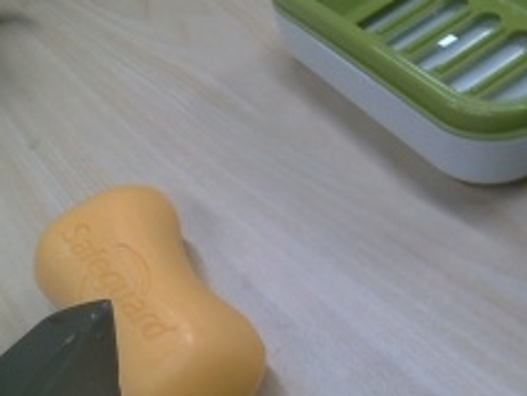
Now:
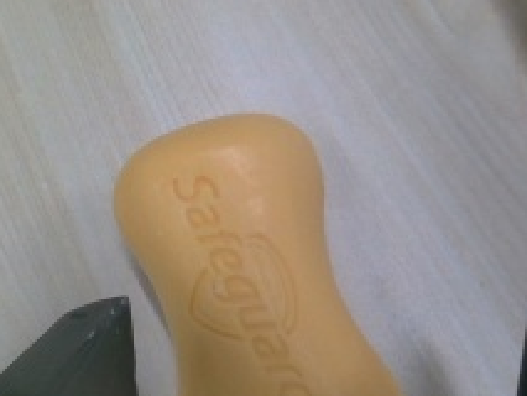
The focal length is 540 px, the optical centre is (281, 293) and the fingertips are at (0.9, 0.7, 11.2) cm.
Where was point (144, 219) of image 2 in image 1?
[46, 264]
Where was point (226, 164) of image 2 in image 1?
[95, 212]
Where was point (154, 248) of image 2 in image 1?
[54, 280]
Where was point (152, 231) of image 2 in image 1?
[51, 268]
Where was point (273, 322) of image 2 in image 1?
[133, 291]
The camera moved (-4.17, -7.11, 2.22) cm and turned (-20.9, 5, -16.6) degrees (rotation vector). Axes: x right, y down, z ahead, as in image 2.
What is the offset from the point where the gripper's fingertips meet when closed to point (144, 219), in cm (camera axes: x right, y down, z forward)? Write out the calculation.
Match in image 1: (46, 264)
Lens distortion: small
Without the rotation = (46, 264) rotated by (20.9, -5, 16.6) degrees = (8, -40)
Parallax in y = -40 − 219 = -259 px
Pixels from centre = -40 − 293 = -333 px
Depth = (focal length × move down − pixels from centre × move ahead) ÷ parallax = (540 × (-7.11) − (-333) × 2.22) ÷ (-259) = (-3839.4 − (-739.26)) ÷ (-259) = -3100.14 ÷ (-259) = 12.0 cm
Right of the camera = (x − centre x) × depth ÷ focal length = (144 − 281) × 12.0 ÷ 540 = -3.0 cm
Down from the camera = (y − centre y) × depth ÷ focal length = (219 − 293) × 12.0 ÷ 540 = -1.6 cm
From the fingertips = (right, down, depth) − fingertips = (-3.0, -1.6, 12.0) − (0.9, 0.7, 11.2) = (-3.9, -2.3, 0.8) cm
Would closing now pinch that exact spot? no
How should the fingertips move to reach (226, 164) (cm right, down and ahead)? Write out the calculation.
Match in image 1: (95, 212)
Lens distortion: small
Without the rotation = (95, 212) rotated by (20.9, -5, 16.6) degrees = (76, -88)
Parallax in y = -88 − 164 = -252 px
Pixels from centre = -88 − 293 = -381 px
Depth = (focal length × move down − pixels from centre × move ahead) ÷ parallax = (540 × (-7.11) − (-381) × 2.22) ÷ (-252) = (-3839.4 − (-845.82)) ÷ (-252) = -2993.58 ÷ (-252) = 11.9 cm
Right of the camera = (x − centre x) × depth ÷ focal length = (226 − 281) × 11.9 ÷ 540 = -1.2 cm
Down from the camera = (y − centre y) × depth ÷ focal length = (164 − 293) × 11.9 ÷ 540 = -2.8 cm
From the fingertips = (right, down, depth) − fingertips = (-1.2, -2.8, 11.9) − (0.9, 0.7, 11.2) = (-2.1, -3.5, 0.7) cm
Would closing now pinch that exact spot? no
